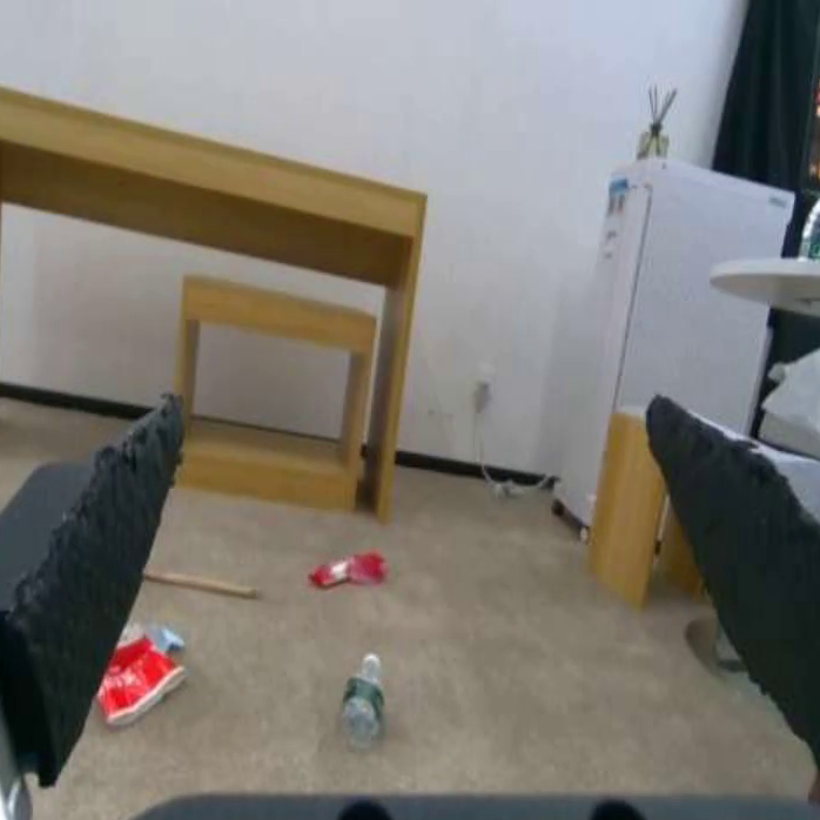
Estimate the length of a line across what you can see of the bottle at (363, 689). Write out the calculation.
Real size ≈ 13.8 cm
Edge pixels: (363, 658), (363, 743)
Size in the image = 743 - 658 = 85 px
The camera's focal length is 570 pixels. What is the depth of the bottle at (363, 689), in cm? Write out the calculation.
Depth = focal length · real size / size in the image = 570 · 13.8 / 85 = 92.5 cm
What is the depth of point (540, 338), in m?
2.40
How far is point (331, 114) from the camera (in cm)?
215.5
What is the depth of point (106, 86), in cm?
201.3
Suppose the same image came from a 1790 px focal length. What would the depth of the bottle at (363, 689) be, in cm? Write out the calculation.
Depth = focal length · real size / size in the image = 1790 · 13.8 / 85 = 290.6 cm
